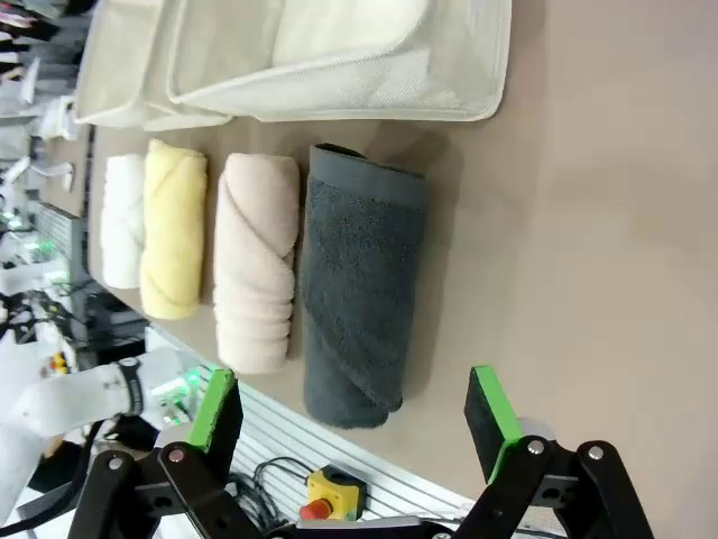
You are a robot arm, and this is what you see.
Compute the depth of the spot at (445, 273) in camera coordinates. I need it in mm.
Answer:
315
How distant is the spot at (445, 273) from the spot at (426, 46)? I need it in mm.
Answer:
177
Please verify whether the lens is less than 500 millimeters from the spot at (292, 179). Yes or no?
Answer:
Yes.
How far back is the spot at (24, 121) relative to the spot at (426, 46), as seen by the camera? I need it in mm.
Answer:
1539
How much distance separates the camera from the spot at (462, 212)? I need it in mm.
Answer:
301
